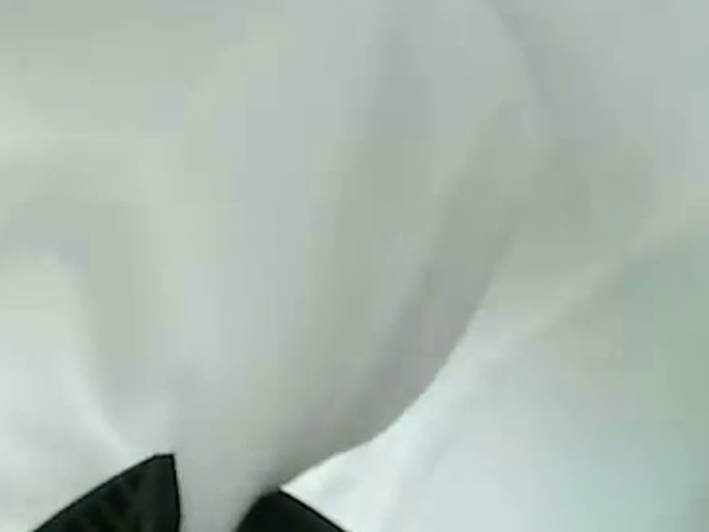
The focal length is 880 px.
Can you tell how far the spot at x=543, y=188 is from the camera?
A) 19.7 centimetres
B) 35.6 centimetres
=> A) 19.7 centimetres
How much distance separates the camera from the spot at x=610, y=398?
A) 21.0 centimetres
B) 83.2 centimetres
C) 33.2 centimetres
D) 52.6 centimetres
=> A) 21.0 centimetres
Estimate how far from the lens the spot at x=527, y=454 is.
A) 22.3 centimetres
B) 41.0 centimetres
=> A) 22.3 centimetres
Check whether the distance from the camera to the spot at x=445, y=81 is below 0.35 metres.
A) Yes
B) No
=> A) Yes
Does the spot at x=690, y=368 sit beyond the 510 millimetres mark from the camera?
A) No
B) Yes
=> A) No
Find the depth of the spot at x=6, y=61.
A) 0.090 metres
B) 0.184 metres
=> B) 0.184 metres
